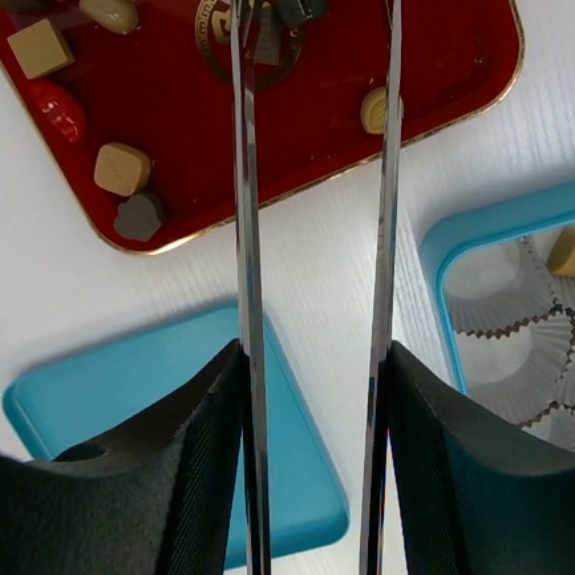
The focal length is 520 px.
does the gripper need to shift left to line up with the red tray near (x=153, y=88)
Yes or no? yes
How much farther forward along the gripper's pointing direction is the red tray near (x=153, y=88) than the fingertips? approximately 176 mm
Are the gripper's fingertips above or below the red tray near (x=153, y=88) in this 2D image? below
